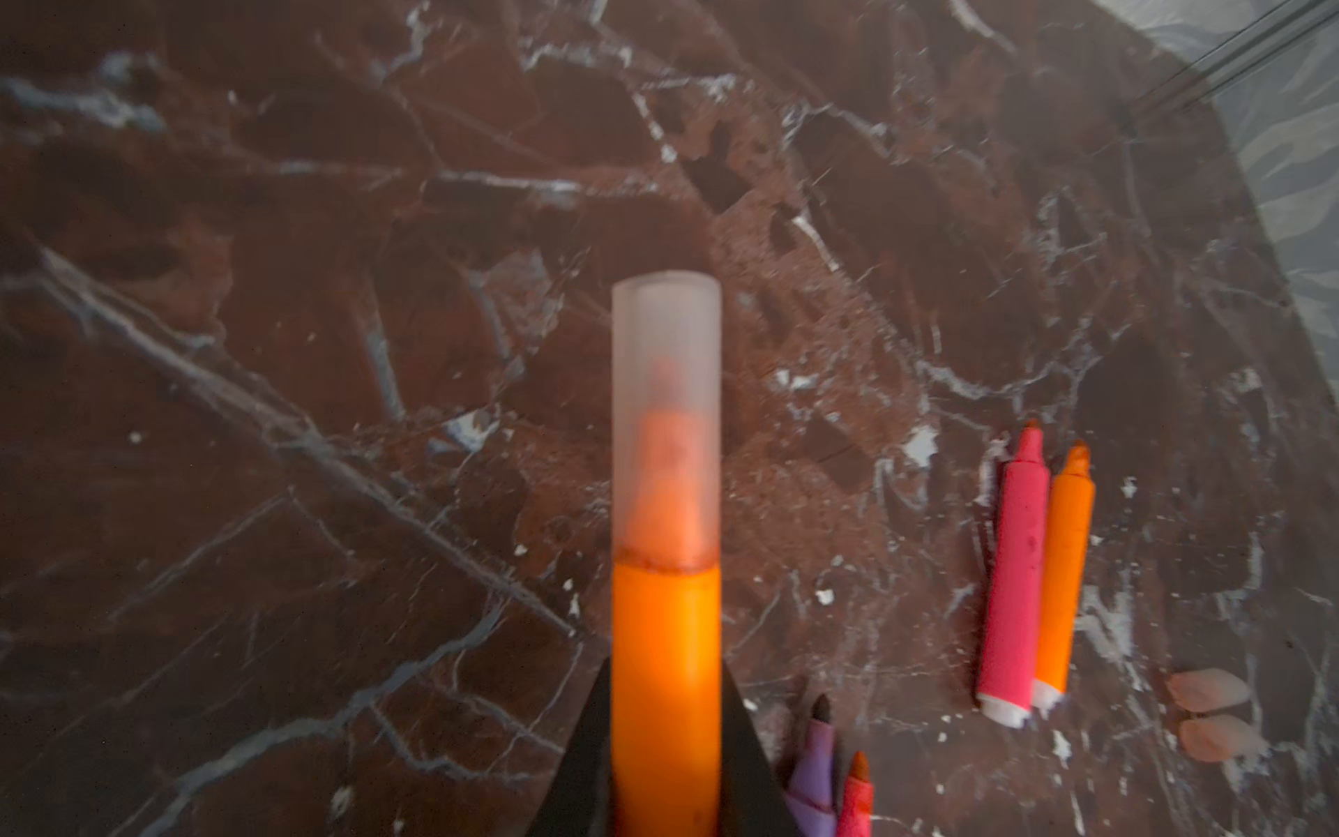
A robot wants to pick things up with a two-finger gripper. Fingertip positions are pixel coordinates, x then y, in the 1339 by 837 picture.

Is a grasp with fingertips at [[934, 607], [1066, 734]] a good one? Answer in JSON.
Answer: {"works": false, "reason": "off_balance"}

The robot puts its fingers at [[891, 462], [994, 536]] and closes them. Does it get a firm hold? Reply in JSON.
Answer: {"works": false, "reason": "finger_hits_object"}

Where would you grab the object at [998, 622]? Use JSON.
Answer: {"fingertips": [[964, 497], [1082, 614]]}

